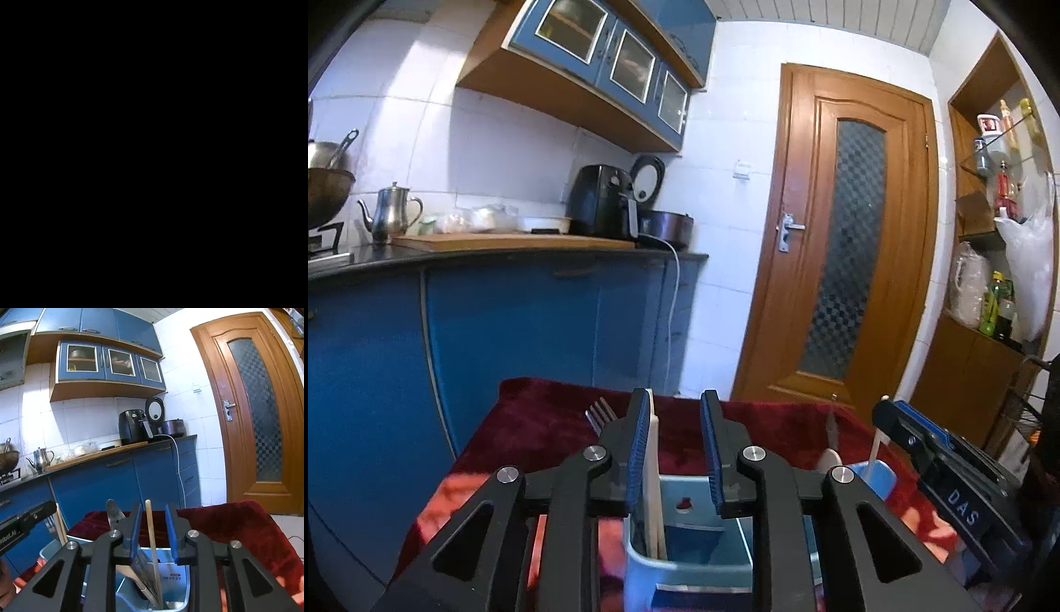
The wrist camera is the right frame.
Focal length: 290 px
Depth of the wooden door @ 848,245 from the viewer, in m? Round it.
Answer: roughly 1.13 m
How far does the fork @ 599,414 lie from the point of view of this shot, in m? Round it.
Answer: roughly 0.13 m
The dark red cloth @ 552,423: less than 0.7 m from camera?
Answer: yes
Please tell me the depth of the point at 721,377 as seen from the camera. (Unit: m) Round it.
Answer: roughly 1.51 m
